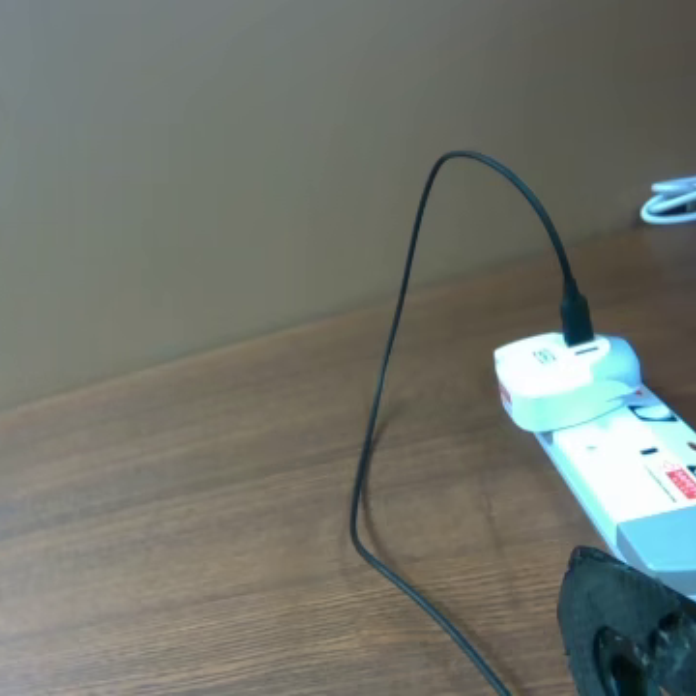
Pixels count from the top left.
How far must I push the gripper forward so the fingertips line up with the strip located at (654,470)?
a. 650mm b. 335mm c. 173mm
c. 173mm
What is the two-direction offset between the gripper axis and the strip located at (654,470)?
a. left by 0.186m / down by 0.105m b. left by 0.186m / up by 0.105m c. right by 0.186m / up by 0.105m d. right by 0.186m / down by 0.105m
d. right by 0.186m / down by 0.105m
